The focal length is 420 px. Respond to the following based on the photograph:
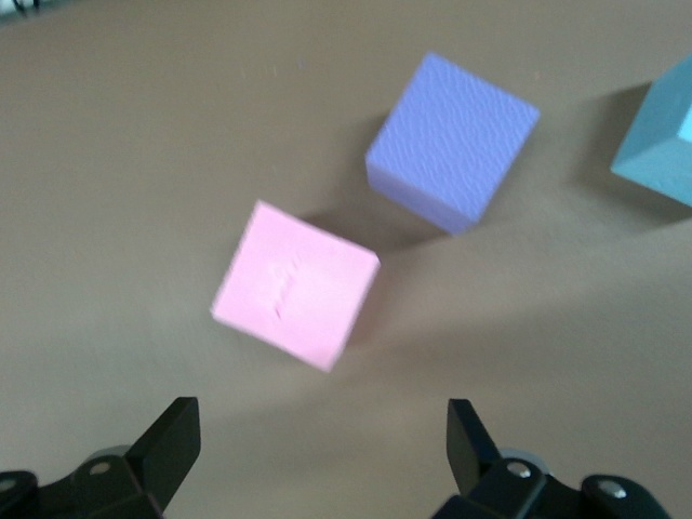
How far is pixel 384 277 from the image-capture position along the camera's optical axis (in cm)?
25.5

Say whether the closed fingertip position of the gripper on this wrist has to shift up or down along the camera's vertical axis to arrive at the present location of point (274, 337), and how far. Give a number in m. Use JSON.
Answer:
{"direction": "up", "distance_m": 0.027}

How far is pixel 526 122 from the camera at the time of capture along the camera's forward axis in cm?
19.2

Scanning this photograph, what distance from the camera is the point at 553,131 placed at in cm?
24.9

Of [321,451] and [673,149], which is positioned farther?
[321,451]

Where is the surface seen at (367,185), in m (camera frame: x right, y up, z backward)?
(0.011, 0.048, -0.258)

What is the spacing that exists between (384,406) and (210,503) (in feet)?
0.411

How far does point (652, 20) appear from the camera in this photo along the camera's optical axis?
0.245 meters

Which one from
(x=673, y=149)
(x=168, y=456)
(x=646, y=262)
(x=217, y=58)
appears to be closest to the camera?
(x=168, y=456)

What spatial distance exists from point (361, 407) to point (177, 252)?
15.1 cm

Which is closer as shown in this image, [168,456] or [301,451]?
[168,456]

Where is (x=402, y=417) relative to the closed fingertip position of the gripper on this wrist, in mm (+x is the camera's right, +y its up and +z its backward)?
(42, -30, -86)

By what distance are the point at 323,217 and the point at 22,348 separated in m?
0.218

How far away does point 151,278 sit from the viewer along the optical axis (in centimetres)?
26.9

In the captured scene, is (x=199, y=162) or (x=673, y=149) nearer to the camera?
(x=673, y=149)

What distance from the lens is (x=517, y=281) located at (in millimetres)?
247

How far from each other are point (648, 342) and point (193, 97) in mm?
316

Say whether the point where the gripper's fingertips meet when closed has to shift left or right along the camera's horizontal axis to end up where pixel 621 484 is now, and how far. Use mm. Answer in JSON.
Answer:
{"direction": "right", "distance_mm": 72}

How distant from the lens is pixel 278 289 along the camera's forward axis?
7.88 inches

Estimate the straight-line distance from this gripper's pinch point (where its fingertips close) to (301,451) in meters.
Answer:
0.107

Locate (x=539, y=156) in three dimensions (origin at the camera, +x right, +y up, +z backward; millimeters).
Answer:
(113, 64, -249)

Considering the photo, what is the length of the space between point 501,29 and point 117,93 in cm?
25.0

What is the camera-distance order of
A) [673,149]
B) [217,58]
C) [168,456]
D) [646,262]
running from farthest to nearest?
[217,58] > [646,262] > [673,149] > [168,456]

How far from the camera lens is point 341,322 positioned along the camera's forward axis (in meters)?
0.197

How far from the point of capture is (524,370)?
24.5 centimetres

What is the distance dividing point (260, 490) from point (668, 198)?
0.299 m

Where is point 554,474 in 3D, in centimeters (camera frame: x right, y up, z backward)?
(11.9, -12.2, -24.1)
